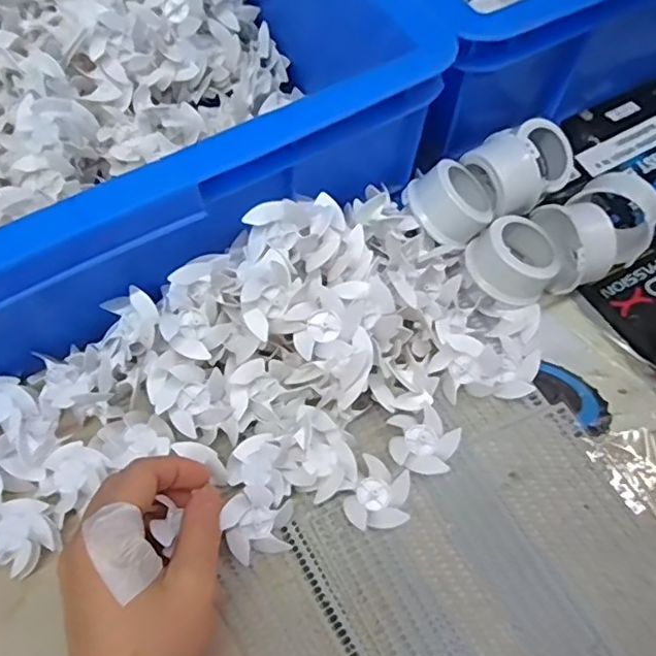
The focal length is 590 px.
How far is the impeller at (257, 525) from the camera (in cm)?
31.8
